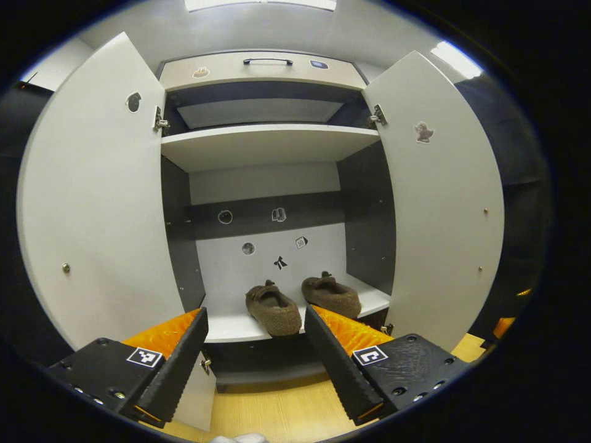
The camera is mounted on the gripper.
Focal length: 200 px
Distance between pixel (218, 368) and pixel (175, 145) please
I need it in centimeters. Looks like 61.6 cm.
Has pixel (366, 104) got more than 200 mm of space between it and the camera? yes
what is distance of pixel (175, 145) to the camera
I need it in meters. 0.294 m from the camera.
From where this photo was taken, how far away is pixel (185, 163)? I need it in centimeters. Around 42.2 cm.
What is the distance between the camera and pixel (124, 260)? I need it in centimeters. Maybe 14.4 cm.
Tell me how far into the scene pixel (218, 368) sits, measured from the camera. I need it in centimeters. Pixel (218, 368) sits about 35.1 cm away.
